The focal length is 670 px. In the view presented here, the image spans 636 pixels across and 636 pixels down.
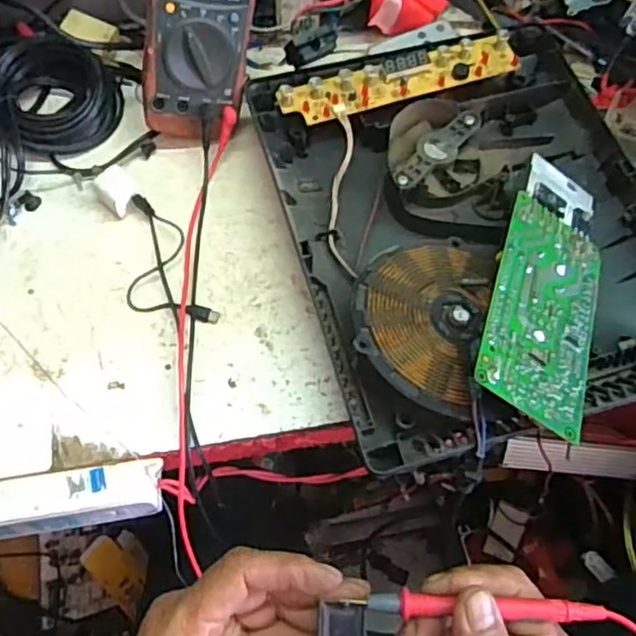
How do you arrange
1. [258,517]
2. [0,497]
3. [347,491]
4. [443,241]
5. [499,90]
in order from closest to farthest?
[0,497]
[443,241]
[499,90]
[258,517]
[347,491]

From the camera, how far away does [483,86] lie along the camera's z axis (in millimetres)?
581

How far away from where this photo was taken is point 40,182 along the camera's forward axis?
0.560 m

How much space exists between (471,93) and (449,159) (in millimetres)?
83

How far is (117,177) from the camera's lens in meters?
0.534

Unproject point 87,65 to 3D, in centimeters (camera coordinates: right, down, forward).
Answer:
(-19.9, -21.7, 57.9)

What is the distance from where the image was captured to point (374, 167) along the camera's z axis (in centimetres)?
56.0

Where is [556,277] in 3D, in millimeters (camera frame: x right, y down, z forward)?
(165, -28, 464)

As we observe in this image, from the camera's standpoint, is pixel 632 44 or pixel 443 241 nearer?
pixel 443 241

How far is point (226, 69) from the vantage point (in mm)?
535

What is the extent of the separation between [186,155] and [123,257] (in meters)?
0.112

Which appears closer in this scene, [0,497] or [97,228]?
[0,497]

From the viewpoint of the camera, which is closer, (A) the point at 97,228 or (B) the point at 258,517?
(A) the point at 97,228

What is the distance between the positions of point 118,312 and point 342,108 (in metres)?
0.241

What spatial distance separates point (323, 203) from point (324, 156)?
48 millimetres

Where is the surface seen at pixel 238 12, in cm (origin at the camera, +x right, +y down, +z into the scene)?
(-6.2, -23.5, 51.8)

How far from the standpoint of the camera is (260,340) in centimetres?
50.1

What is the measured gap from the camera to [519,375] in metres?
0.409

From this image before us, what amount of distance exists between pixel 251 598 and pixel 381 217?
1.063 ft

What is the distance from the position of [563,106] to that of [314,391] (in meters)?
0.330

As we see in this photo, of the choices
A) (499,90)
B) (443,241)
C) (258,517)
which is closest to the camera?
(443,241)

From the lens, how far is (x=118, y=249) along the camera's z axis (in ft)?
1.754

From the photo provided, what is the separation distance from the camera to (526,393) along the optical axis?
0.404 m
